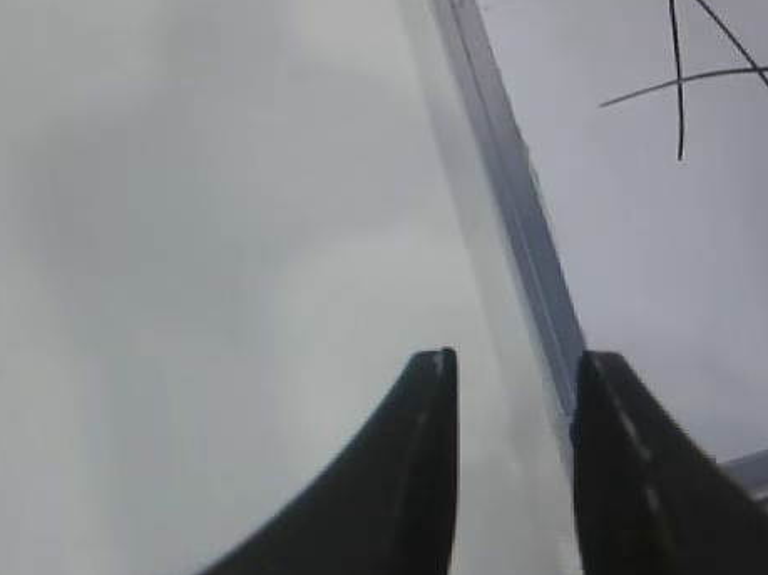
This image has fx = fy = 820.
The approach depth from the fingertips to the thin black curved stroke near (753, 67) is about 10.4 in.
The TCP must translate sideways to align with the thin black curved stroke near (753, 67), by 4.2 in to the right.
